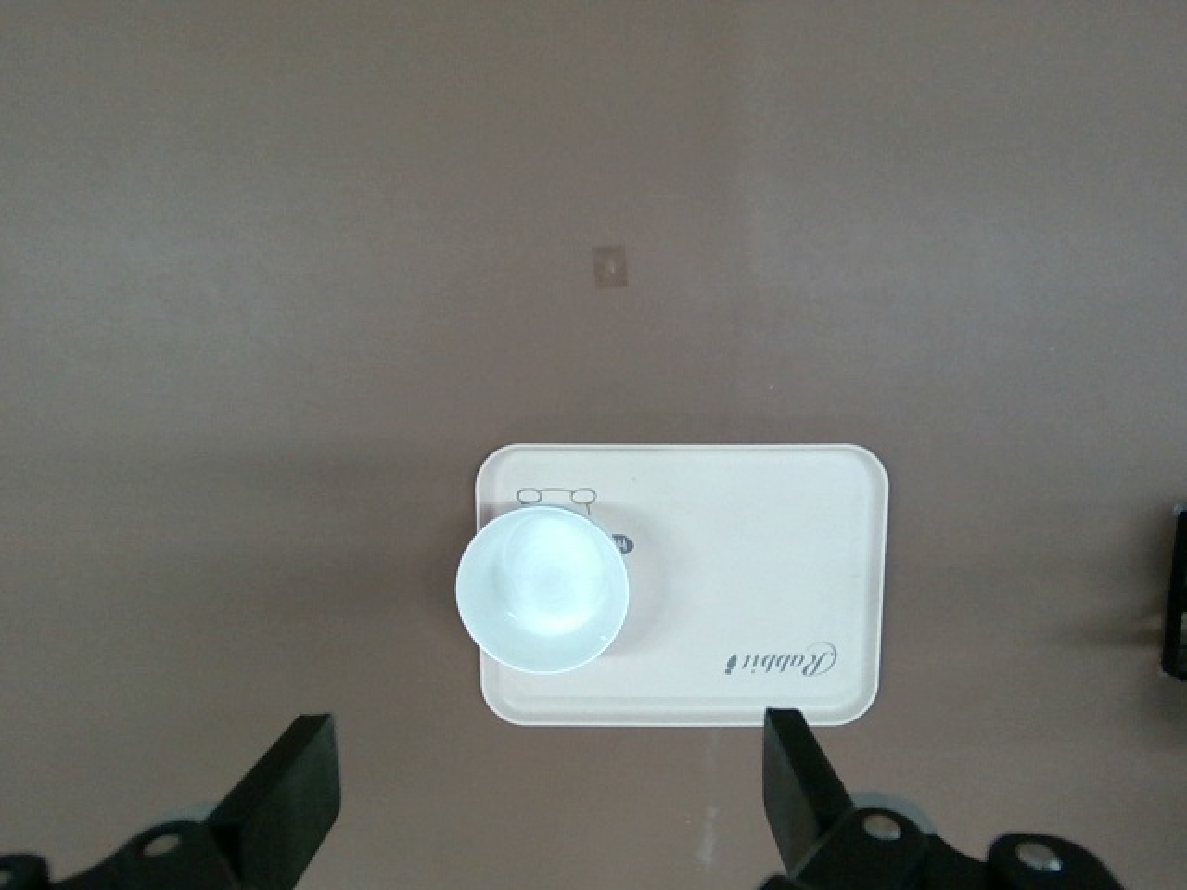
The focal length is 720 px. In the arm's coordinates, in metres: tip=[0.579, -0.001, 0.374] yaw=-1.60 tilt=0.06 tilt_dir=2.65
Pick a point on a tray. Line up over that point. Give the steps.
Tray: at (752, 546)
Where the gripper would land: (599, 464)
Gap right in the picture ≈ 0.114 m
Gap up in the picture ≈ -0.064 m
Picture right, in the arm's axes = (cos(yaw), sin(yaw)) = (cos(-1.60), sin(-1.60)) = (-0.029, -1.000)
Picture up, in the arm's axes = (-sin(yaw), cos(yaw)) = (1.000, -0.029)
Move = gap right * picture right + gap up * picture up = 0.114 * (-0.029, -1.000) + (-0.064) * (1.000, -0.029) = (-0.067, -0.112) m
Goal = tip + move = (0.579, -0.001) + (-0.067, -0.112) = (0.512, -0.113) m
Distance to move = sqrt((-0.067)^2 + (-0.112)^2) = 0.131 m
Lined up before the move (within 0.02 m)? 0.131 >= 0.02, so no
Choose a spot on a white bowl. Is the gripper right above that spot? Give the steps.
White bowl: at (542, 573)
Where the gripper would land: (599, 464)
Gap right in the picture ≈ -0.044 m
Gap up in the picture ≈ -0.079 m
Picture right, in the arm's axes = (cos(yaw), sin(yaw)) = (cos(-1.60), sin(-1.60)) = (-0.029, -1.000)
Picture up, in the arm's axes = (-sin(yaw), cos(yaw)) = (1.000, -0.029)
Move = gap right * picture right + gap up * picture up = -0.044 * (-0.029, -1.000) + (-0.079) * (1.000, -0.029) = (-0.078, 0.046) m
Goal = tip + move = (0.579, -0.001) + (-0.078, 0.046) = (0.501, 0.045) m
Distance to move = sqrt((-0.078)^2 + 0.046^2) = 0.091 m
Lined up (within 0.02 m)? 0.091 >= 0.02, so no
